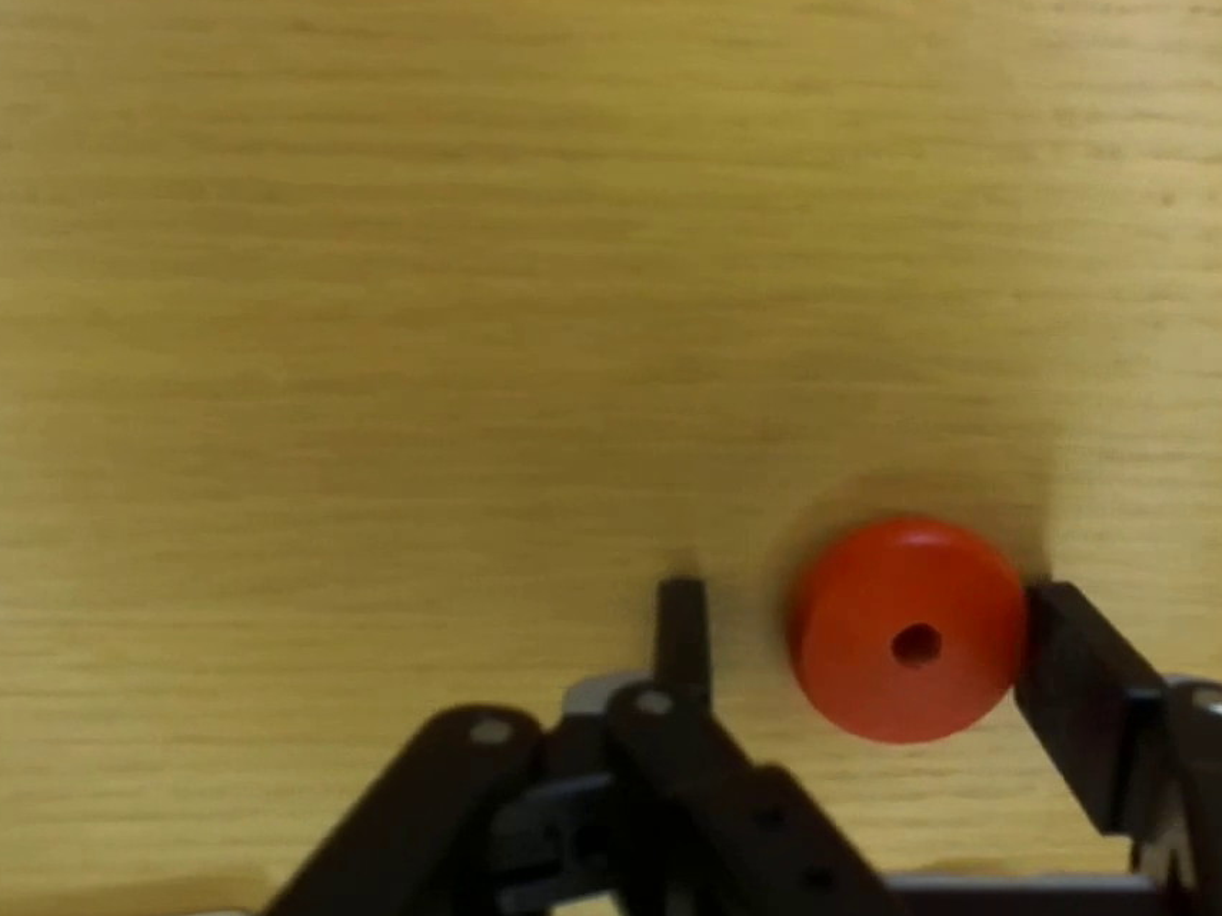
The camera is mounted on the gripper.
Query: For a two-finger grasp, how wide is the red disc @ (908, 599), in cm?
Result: 3.6 cm wide.
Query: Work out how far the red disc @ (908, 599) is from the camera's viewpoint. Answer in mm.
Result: Maybe 159 mm.
